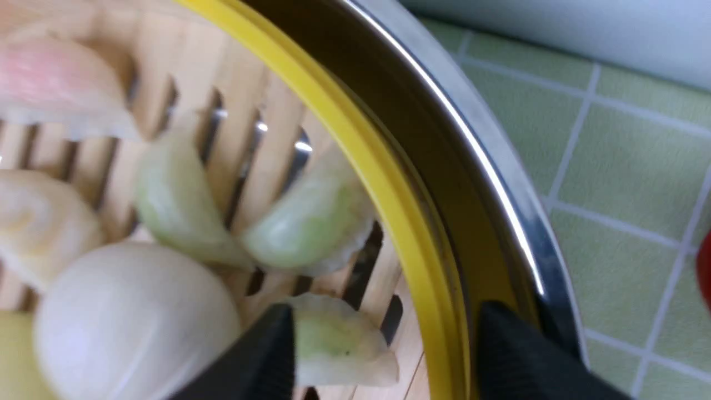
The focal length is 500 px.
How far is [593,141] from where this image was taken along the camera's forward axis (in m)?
0.173

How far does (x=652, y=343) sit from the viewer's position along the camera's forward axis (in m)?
0.169

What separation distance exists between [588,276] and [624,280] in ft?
0.038

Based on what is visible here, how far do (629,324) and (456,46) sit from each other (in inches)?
4.44

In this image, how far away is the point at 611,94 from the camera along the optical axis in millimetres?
173

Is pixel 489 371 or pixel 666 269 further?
pixel 666 269

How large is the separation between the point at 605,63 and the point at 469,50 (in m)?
0.046

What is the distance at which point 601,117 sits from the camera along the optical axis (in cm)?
17.3

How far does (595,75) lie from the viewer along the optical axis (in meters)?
0.174

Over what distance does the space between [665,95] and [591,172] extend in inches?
1.38

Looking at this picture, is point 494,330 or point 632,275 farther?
point 632,275

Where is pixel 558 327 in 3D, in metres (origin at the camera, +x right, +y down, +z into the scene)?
(0.041, 0.026, 0.109)

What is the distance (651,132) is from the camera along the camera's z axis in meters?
0.171

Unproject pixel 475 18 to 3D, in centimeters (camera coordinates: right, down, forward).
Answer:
(3.8, -6.7, 17.8)

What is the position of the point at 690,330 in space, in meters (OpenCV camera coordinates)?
(0.107, 0.040, 0.167)

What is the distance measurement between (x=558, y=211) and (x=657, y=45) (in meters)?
0.062

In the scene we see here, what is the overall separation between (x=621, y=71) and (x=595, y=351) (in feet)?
0.314

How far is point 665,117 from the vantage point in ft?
0.558

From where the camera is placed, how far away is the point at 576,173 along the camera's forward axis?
0.174m

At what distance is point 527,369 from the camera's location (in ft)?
0.279
